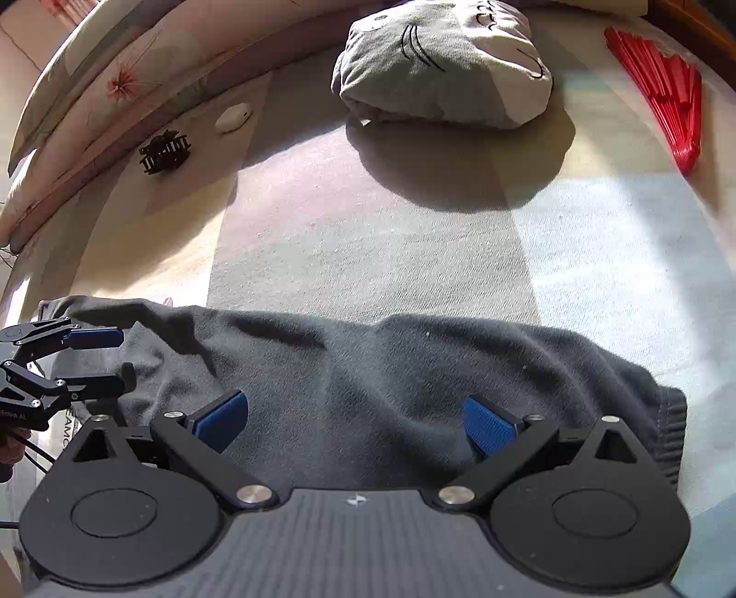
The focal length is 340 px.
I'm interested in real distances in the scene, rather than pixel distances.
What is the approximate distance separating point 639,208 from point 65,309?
0.666 m

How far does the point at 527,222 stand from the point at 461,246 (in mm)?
50

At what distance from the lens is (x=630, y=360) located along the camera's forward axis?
146 millimetres

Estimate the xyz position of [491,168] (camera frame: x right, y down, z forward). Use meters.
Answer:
(0.103, -0.111, 0.228)

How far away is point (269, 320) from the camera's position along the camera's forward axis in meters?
0.226

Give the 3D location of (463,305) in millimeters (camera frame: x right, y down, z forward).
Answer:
(64, -6, 196)

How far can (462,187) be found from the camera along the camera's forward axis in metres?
0.229

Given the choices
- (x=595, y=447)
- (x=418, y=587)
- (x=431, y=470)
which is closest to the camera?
(x=418, y=587)

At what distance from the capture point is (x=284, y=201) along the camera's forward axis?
0.285 meters

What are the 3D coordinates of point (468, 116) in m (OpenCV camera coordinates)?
(0.089, -0.156, 0.225)

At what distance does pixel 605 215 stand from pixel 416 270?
0.143m

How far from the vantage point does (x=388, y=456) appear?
0.533ft

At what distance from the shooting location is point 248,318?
236mm

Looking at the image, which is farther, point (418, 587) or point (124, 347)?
point (124, 347)

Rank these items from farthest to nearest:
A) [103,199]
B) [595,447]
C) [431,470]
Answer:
[103,199] > [431,470] > [595,447]

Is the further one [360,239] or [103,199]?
[103,199]

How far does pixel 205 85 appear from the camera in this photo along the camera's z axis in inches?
18.16

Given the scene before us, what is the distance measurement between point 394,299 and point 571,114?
0.791ft

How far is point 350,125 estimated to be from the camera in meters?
0.303

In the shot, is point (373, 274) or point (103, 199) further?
point (103, 199)

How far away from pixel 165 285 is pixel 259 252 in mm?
118

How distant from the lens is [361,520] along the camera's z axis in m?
0.052

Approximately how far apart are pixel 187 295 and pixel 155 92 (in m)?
0.458
